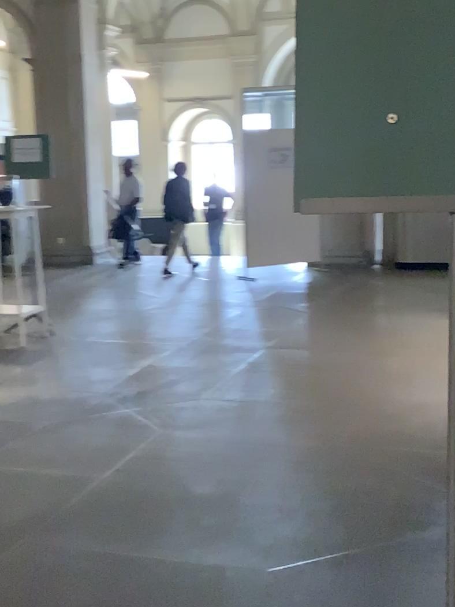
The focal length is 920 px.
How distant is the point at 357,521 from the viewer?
3.85m

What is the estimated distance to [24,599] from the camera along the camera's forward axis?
10.4 ft

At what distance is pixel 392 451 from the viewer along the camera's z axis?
4702mm

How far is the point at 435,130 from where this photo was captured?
55.0 inches

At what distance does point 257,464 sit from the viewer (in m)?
4.59

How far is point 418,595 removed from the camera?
10.6 feet

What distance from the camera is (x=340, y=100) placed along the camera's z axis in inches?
55.8

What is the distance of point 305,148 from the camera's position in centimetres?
142

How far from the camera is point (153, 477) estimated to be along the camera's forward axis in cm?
444
